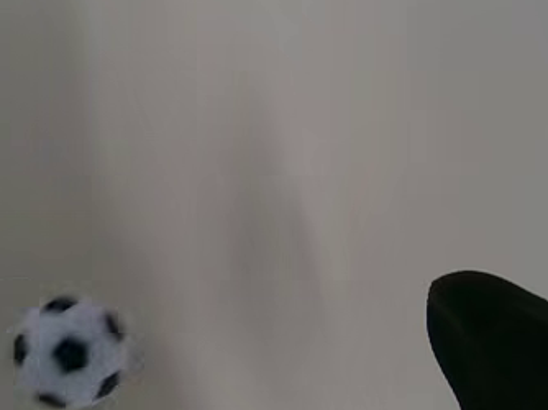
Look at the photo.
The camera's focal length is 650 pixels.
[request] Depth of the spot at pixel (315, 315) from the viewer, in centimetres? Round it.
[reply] 15 cm.
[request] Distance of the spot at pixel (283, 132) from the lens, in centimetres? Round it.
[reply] 18 cm.
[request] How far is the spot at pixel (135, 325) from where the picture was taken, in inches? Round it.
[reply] 6 in.
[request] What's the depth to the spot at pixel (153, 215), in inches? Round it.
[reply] 6 in.
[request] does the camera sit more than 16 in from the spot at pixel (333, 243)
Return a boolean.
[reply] False
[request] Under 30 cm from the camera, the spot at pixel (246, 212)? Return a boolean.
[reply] True
